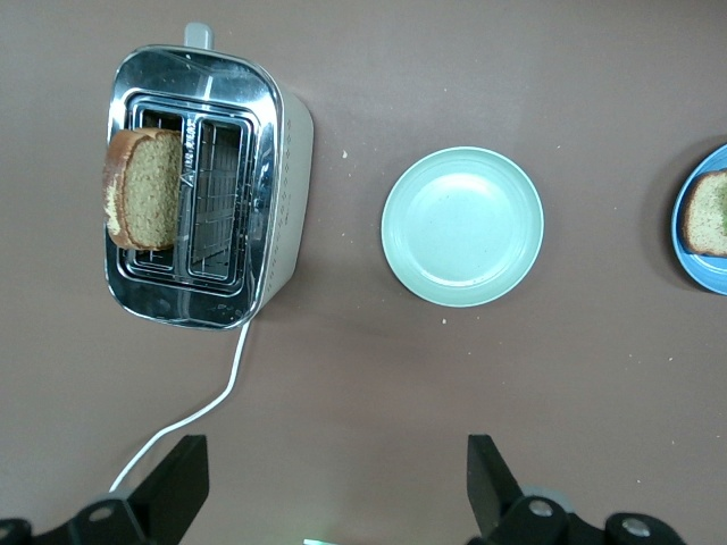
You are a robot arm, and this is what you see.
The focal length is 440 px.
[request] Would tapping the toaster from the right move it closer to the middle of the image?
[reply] no
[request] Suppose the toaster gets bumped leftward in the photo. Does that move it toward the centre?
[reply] no
